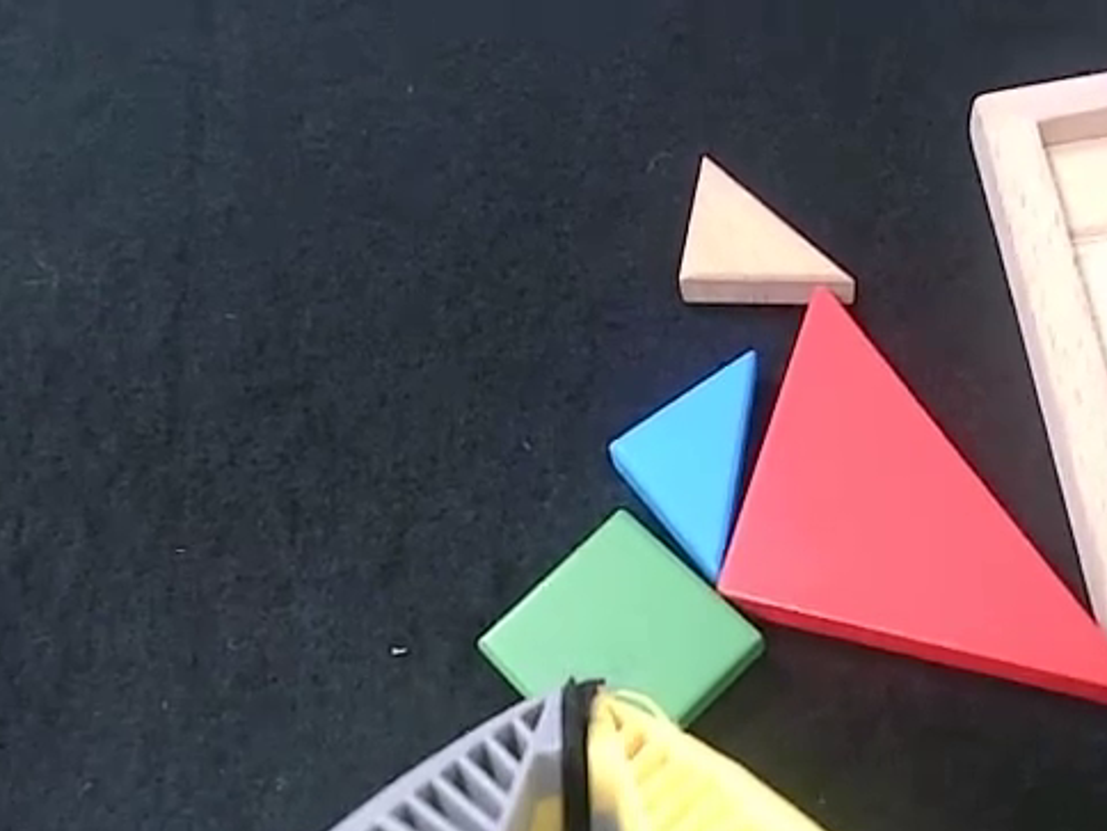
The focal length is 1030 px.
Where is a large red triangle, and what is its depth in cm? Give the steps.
Location: (872, 539)
Edges: (810, 630), (987, 489)
Span in pixels = √((987 - 810)² + (630 - 489)²) = 226 px
Actual span ≈ 3.7 cm
Depth = focal length · actual span / span in pixels = 1030 · 3.7 / 226 = 16.9 cm
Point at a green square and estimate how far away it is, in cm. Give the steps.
Location: (623, 616)
Edges: (552, 576), (691, 715)
Span in pixels = √((691 - 552)² + (715 - 576)²) = 197 px
Actual span ≈ 3.3 cm
Depth = focal length · actual span / span in pixels = 1030 · 3.3 / 197 = 17.3 cm
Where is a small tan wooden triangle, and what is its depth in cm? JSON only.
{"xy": [746, 257], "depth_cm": 19.7}
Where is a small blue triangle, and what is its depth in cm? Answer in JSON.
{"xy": [680, 458], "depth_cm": 17.9}
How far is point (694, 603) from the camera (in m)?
0.168
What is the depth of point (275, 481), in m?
0.204
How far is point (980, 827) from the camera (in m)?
0.152
